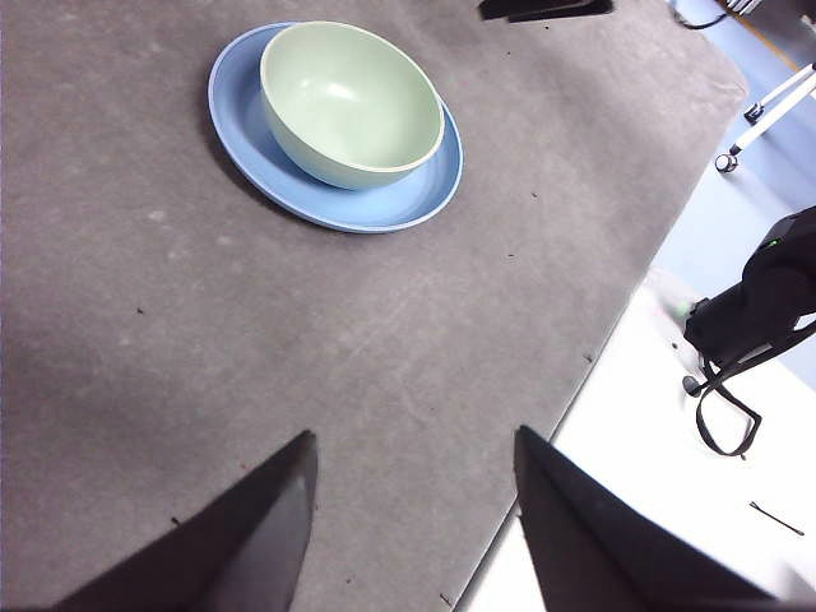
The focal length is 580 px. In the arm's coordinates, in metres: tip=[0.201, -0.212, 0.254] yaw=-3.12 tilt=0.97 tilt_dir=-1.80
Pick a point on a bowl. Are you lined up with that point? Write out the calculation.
Bowl: pixel (351, 101)
Where the gripper would land, going straight down: (274, 587)
Error right in the image ≈ 0.015 m
Error up in the image ≈ 0.369 m
Image right, in the arm's axes = (cos(yaw), sin(yaw)) = (cos(-3.12), sin(-3.12)) = (-1.000, -0.022)
Image up, in the arm's axes = (-sin(yaw), cos(yaw)) = (0.022, -1.000)
Move = error right × image right + error up × image up = 0.015 × (-1.000, -0.022) + 0.369 × (0.022, -1.000) = (-0.007, -0.369) m
New position = tip + move = (0.201, -0.212) + (-0.007, -0.369) = (0.194, -0.581) m
Distance to move = √((-0.007)² + (-0.369)²) = 0.369 m
Lined up (within 0.02 m)? 0.369 ≥ 0.02, so no
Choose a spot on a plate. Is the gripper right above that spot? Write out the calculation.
Plate: pixel (421, 191)
Where the gripper would land, going straight down: (274, 587)
Error right in the image ≈ 0.078 m
Error up in the image ≈ 0.290 m
Image right, in the arm's axes = (cos(yaw), sin(yaw)) = (cos(-3.12), sin(-3.12)) = (-1.000, -0.022)
Image up, in the arm's axes = (-sin(yaw), cos(yaw)) = (0.022, -1.000)
Move = error right × image right + error up × image up = 0.078 × (-1.000, -0.022) + 0.290 × (0.022, -1.000) = (-0.072, -0.292) m
New position = tip + move = (0.201, -0.212) + (-0.072, -0.292) = (0.129, -0.504) m
Distance to move = √((-0.072)² + (-0.292)²) = 0.301 m
Lined up (within 0.02 m)? 0.301 ≥ 0.02, so no
